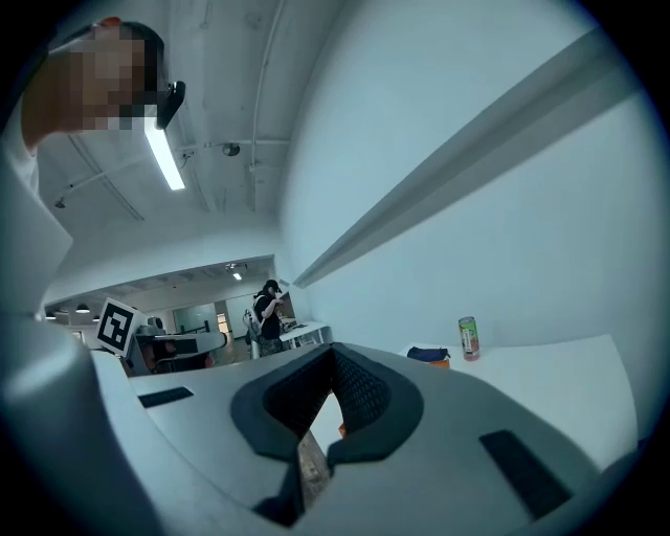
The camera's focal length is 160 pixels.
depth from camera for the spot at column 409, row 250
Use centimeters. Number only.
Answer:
82.1
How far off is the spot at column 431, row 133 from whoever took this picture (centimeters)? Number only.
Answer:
41.7
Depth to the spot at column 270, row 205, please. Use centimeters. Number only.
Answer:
300.0
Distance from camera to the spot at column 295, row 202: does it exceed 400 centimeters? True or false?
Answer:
False.
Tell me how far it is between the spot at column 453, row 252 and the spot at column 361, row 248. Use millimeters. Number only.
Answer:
674
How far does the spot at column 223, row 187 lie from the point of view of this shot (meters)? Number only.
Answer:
2.292
